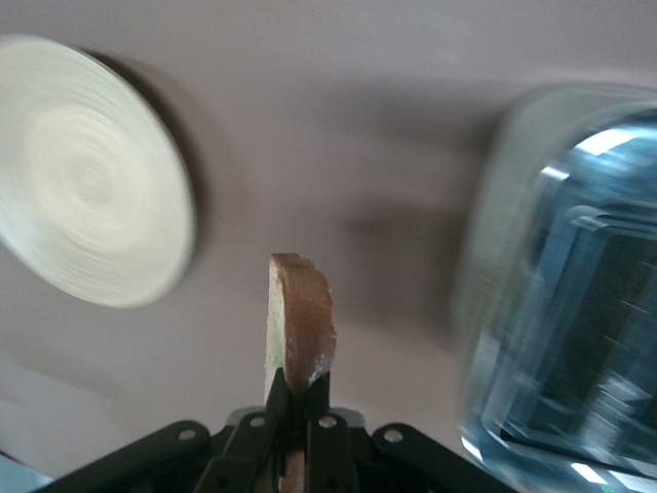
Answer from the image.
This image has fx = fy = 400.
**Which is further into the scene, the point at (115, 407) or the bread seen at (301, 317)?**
The point at (115, 407), it's more distant.

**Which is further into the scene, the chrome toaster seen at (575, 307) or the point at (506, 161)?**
The point at (506, 161), it's more distant.

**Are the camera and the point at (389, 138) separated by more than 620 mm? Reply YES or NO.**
NO

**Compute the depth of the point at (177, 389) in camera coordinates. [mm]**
About 597 mm.

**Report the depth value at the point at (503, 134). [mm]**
Around 321 mm.

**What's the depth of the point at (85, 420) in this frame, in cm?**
The depth is 69.6 cm.

